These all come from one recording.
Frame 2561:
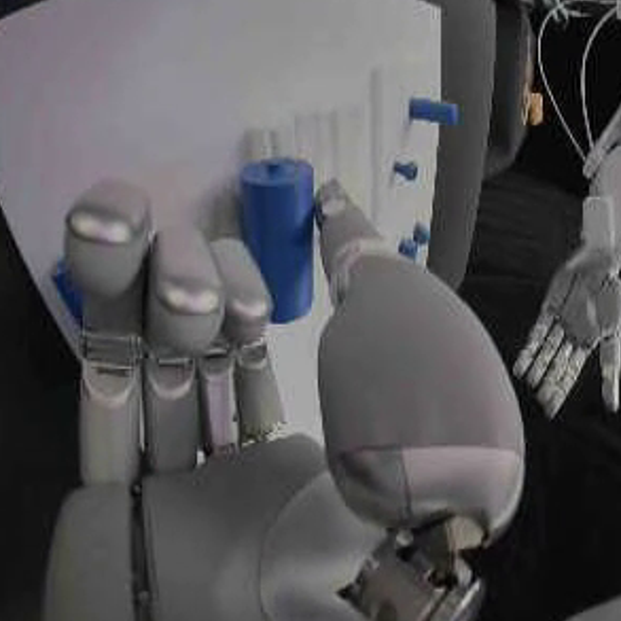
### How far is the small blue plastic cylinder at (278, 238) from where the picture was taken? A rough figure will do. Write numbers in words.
one hundred thirty-four millimetres

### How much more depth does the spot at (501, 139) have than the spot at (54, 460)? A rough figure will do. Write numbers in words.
one thousand seven millimetres

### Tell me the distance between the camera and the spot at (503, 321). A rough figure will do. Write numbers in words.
one thousand two hundred seventy-eight millimetres

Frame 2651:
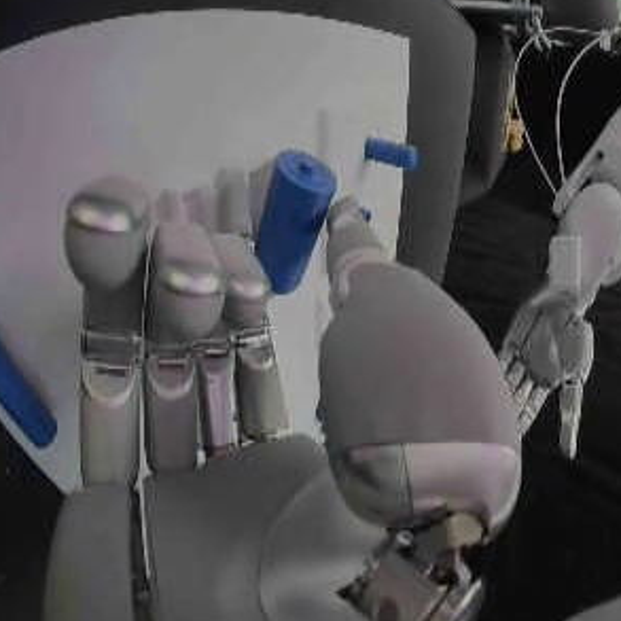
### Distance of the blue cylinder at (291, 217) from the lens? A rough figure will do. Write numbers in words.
one hundred forty-two millimetres

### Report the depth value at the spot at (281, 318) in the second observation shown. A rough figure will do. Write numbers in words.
two hundred twenty-three millimetres

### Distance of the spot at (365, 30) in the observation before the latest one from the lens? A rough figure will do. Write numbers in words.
one hundred fifty-seven millimetres

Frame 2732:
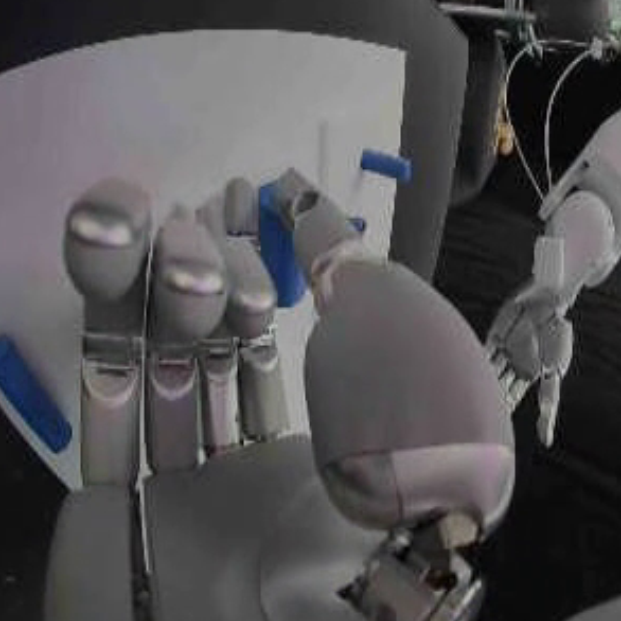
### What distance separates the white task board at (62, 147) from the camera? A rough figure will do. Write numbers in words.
seventy-eight millimetres

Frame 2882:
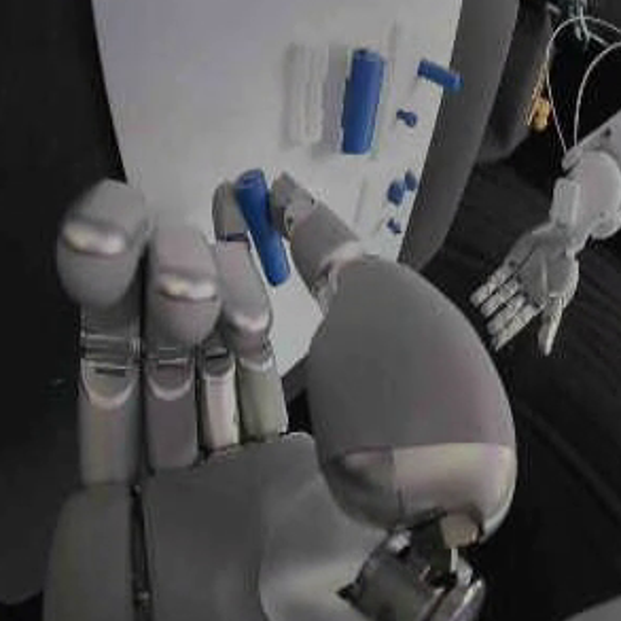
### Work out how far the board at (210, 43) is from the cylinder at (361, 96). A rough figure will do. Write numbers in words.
one hundred ten millimetres

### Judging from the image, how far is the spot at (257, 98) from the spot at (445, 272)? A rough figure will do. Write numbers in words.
one thousand five hundred forty-eight millimetres

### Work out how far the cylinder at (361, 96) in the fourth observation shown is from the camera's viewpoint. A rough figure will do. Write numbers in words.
one hundred eighty-one millimetres

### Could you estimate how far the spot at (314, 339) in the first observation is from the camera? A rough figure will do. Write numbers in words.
two hundred forty-one millimetres

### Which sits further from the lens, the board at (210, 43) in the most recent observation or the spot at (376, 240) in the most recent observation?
the spot at (376, 240) in the most recent observation

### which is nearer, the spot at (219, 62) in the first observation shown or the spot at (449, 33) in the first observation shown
the spot at (219, 62) in the first observation shown

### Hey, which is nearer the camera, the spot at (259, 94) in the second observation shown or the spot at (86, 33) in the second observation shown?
the spot at (86, 33) in the second observation shown

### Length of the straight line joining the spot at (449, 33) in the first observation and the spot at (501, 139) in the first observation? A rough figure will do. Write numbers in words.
one thousand two hundred eight millimetres

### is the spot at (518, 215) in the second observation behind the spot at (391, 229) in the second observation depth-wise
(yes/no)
yes

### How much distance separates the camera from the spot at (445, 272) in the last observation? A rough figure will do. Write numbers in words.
one thousand four hundred ninety-three millimetres

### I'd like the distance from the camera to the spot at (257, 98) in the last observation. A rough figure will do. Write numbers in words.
one hundred fifty-seven millimetres

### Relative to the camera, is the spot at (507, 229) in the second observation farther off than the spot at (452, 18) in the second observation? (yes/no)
yes

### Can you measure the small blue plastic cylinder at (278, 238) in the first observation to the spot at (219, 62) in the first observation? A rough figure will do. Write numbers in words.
seventy-one millimetres

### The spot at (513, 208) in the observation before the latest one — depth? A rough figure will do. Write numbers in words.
two thousand four hundred ninety-five millimetres

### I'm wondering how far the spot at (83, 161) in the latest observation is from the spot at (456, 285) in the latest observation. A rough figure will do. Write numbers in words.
one thousand six hundred twenty-two millimetres

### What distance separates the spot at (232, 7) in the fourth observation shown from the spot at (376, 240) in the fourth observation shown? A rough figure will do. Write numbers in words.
three hundred thirty-one millimetres

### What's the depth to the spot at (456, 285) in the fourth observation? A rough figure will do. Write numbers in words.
one thousand four hundred fifty-three millimetres

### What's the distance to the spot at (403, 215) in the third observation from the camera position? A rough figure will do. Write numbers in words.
three hundred ninety-three millimetres

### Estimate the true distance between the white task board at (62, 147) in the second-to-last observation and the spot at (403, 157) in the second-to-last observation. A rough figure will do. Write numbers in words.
three hundred forty-seven millimetres

